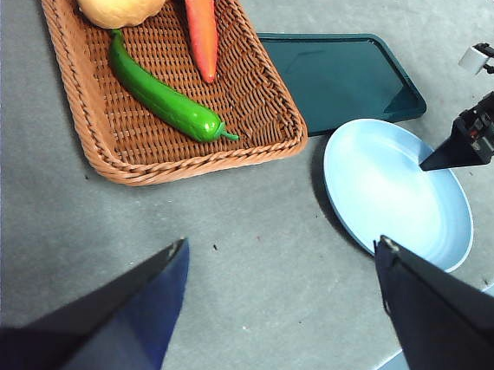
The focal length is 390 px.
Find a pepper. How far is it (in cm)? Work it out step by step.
Pixel: (160, 91)
Opposite edges: (110, 49), (215, 140)
Apparent size = sqrt((215 - 110)^2 + (140 - 49)^2) = 139 px
Real size ≈ 13.8 cm
Distance = focal length * real size / apparent size = 390 * 13.8 / 139 = 38.7 cm
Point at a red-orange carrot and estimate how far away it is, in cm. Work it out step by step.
Pixel: (201, 18)
Opposite edges: (188, 23), (215, 21)
Apparent size = sqrt((215 - 188)^2 + (23 - 21)^2) = 27 px
Real size ≈ 2.9 cm
Distance = focal length * real size / apparent size = 390 * 2.9 / 27 = 41.9 cm
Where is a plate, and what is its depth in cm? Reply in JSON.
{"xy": [399, 191], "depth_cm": 46.3}
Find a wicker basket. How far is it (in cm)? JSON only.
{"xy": [275, 107], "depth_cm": 39.7}
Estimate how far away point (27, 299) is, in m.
0.27
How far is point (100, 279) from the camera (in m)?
0.29
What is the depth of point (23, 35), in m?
0.38
